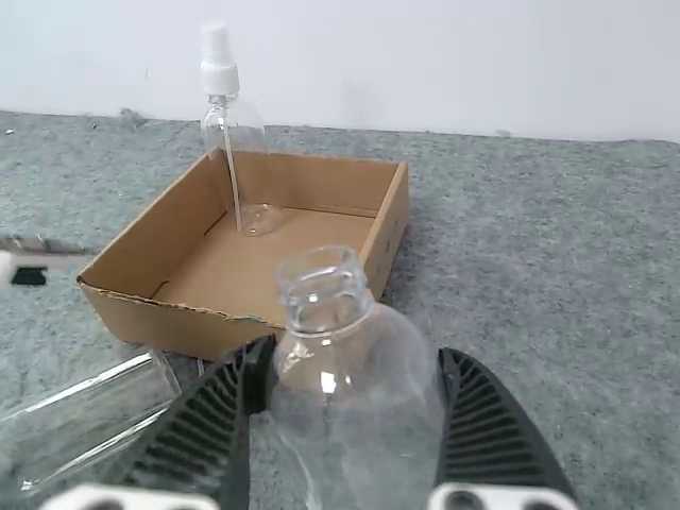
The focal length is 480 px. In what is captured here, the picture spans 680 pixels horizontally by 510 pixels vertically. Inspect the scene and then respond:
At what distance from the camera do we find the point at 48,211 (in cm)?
43.3

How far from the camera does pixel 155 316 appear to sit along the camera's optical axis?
269mm

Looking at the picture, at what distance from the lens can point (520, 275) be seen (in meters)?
0.318

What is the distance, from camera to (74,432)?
259 millimetres

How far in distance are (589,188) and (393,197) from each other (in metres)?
0.181

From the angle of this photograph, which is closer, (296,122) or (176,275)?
(176,275)

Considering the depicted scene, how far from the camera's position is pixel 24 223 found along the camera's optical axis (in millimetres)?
426

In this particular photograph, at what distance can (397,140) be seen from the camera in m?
0.472

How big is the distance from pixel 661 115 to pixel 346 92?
282 mm

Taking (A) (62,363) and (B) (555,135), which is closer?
(A) (62,363)

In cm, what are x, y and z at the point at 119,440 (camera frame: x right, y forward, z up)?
(-12.2, 25.4, -9.8)

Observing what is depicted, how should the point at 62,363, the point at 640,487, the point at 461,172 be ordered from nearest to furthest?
the point at 640,487, the point at 62,363, the point at 461,172

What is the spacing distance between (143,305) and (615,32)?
15.82 inches

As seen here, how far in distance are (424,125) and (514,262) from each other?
0.206 m

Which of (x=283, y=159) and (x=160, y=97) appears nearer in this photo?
(x=283, y=159)

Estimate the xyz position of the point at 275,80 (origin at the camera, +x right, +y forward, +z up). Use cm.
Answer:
(-7.5, 48.4, 17.7)

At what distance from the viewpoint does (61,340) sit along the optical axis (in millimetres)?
314

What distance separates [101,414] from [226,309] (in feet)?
0.320

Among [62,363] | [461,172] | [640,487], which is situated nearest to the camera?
[640,487]

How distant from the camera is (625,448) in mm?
228

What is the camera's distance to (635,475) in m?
0.219

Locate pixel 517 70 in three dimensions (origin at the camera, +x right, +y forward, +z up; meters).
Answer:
(0.147, 0.422, 0.162)

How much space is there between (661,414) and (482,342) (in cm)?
9.3
